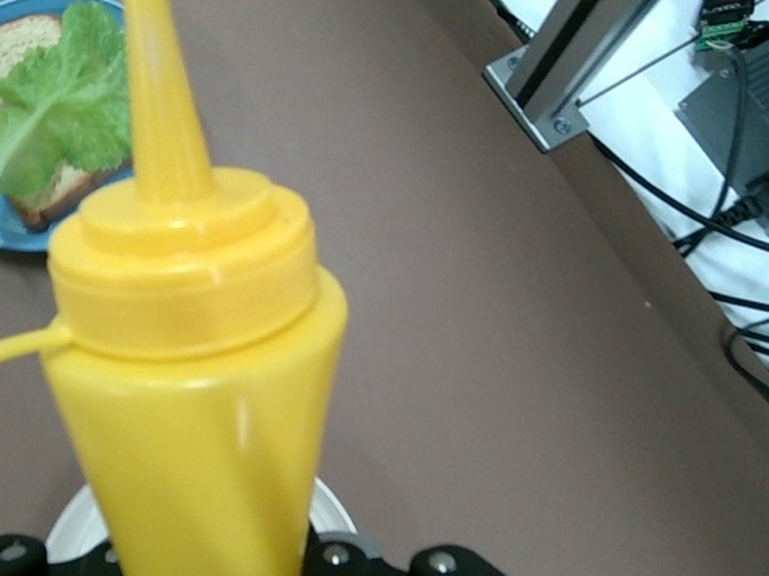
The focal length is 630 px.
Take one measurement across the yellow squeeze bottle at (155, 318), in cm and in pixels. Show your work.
Actual size ≈ 3.9 cm
Edge pixels: (57, 301), (337, 351)
Apparent size = sqrt((337 - 57)^2 + (351 - 301)^2) = 284 px
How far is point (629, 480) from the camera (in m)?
0.401
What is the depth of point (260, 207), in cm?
8.3
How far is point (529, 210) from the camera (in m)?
0.446
